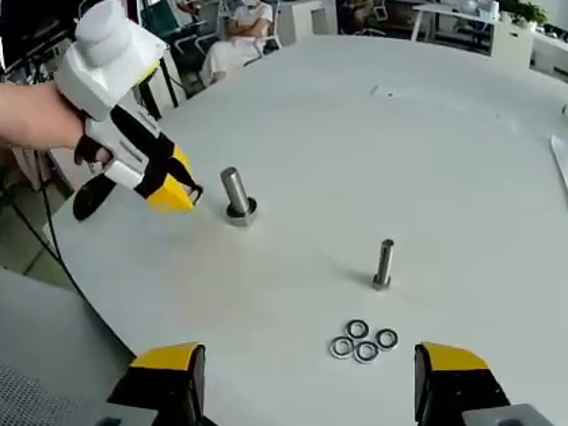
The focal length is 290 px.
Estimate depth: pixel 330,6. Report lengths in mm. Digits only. 3242
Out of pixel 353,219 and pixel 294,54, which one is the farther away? pixel 294,54
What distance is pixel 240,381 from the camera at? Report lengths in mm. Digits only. 203
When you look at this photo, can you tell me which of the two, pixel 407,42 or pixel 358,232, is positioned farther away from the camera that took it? pixel 407,42
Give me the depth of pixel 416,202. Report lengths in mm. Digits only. 304
